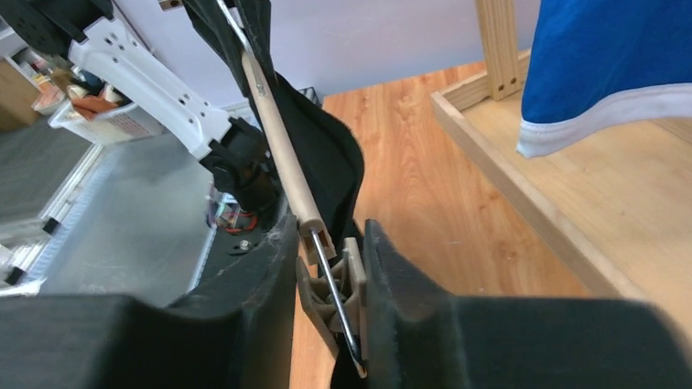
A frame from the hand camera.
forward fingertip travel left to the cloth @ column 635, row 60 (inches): 2.7
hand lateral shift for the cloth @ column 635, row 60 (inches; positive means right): +5.2
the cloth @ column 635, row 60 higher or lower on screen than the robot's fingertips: higher
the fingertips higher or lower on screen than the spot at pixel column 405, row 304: higher
